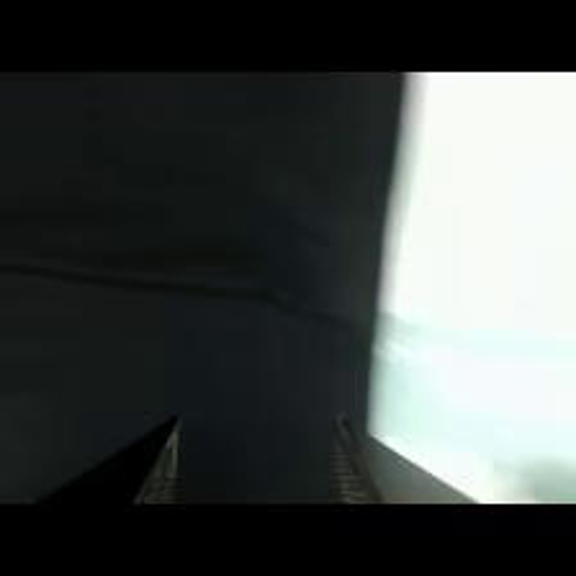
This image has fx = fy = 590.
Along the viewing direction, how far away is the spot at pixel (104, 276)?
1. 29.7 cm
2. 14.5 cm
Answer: 1.
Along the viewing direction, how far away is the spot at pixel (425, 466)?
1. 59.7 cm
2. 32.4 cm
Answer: 2.
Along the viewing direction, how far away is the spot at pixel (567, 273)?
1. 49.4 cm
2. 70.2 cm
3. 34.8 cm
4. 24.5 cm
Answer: 4.
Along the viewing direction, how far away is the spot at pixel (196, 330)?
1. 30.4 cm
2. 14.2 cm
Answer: 1.
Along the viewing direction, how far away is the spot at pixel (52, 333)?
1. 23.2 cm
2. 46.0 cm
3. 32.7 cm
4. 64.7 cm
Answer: 3.
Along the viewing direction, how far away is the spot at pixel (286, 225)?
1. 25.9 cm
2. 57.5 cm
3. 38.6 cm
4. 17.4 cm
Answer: 1.
